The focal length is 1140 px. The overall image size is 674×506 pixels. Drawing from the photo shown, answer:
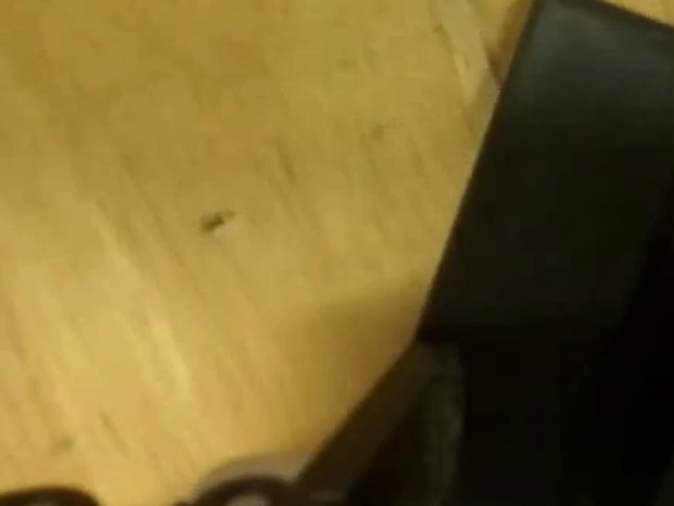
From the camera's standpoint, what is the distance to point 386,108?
0.163 meters

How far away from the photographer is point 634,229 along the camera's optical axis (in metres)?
0.151

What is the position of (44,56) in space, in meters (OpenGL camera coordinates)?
(-0.040, 0.028, -0.168)

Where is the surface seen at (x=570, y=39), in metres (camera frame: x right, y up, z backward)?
(0.031, 0.028, -0.148)

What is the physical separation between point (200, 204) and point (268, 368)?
26 mm

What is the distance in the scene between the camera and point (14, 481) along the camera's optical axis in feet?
0.590

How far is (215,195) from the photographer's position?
0.168m

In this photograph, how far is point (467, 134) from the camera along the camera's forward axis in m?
0.162

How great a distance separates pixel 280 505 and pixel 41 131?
7.9cm

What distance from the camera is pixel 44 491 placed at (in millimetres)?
114

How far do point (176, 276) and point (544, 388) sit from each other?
5.5cm

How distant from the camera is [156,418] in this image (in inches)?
6.90

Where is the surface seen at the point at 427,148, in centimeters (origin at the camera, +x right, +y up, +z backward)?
(1.3, 1.5, -16.3)

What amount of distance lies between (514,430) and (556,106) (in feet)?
0.148

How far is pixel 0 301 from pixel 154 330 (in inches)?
0.88

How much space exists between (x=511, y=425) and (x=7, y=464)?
75 millimetres

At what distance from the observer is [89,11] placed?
0.166 meters

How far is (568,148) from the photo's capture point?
150mm
